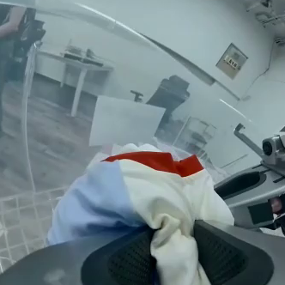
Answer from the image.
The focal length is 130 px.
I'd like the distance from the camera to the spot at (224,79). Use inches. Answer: The depth is 81.0 inches.
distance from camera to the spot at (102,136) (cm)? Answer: About 23.5 centimeters from the camera.
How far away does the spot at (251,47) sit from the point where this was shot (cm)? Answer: It's roughly 163.6 centimeters from the lens.
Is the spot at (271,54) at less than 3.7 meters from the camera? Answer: yes
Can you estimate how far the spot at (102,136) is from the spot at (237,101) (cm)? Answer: ~296.2 centimeters
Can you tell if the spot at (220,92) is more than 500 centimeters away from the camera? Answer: no
